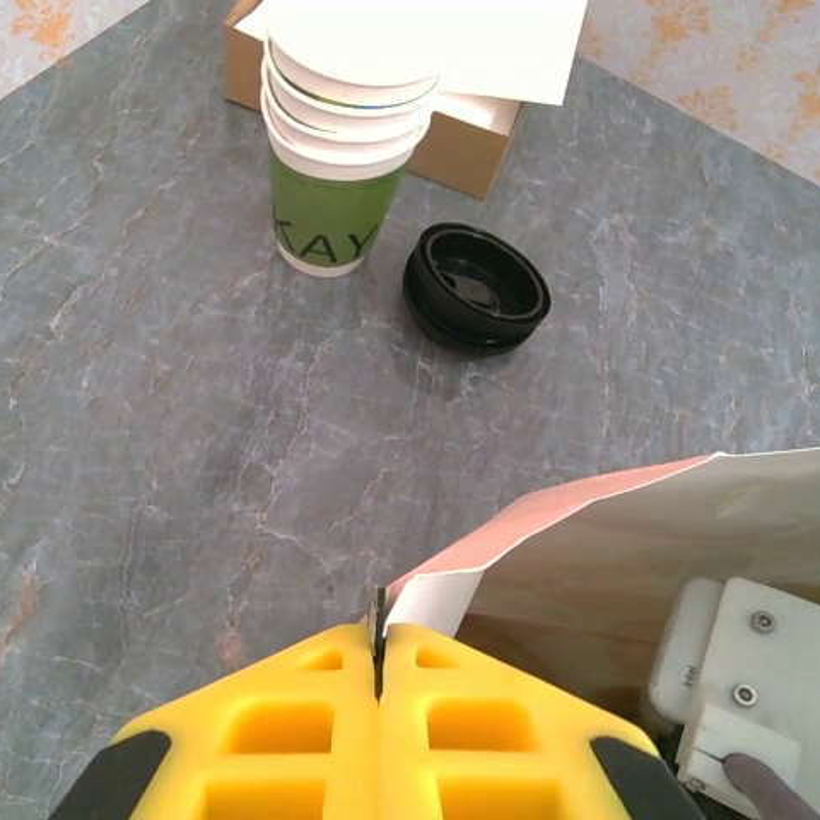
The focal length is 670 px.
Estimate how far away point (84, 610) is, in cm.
32.1
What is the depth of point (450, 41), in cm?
48.1
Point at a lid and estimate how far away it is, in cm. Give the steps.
Location: (352, 41)
Edge pixels: (275, 43), (426, 43)
Size in pixels = 426 - 275 = 151 px
Real size: about 7.0 cm
Distance from the camera = focal length * real size / size in pixels = 670 * 7.0 / 151 = 31.1 cm
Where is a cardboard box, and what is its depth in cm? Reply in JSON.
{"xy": [463, 149], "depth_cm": 45.3}
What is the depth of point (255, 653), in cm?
32.5
